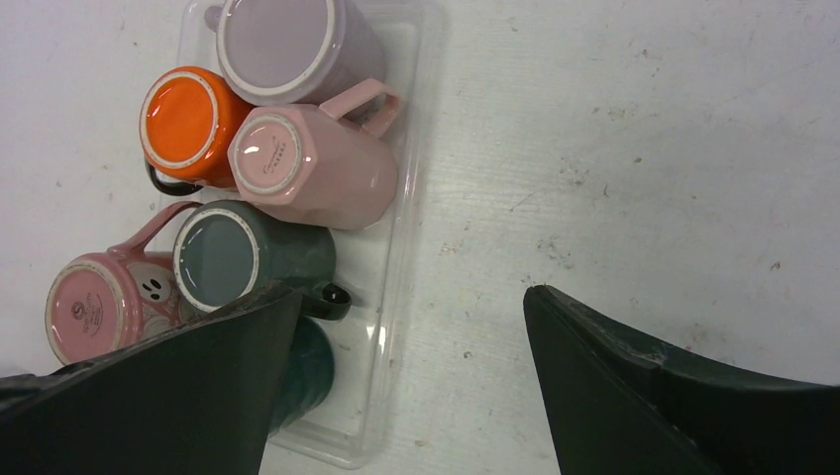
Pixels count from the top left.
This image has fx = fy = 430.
1. To centre the dark green mug at (243, 249) in the shot, which way should the camera pan, right or left?
A: left B: right
A
2. For a loop over y counting up from 0 in top-left-origin pixel coordinates, which is reached first, the pink mug at (313, 165) or the dark green mug at (243, 249)?
A: the pink mug B: the dark green mug
A
3. In the camera's view, which direction should the gripper travel to reach the dark green mug at (243, 249), left or right?
A: right B: left
B
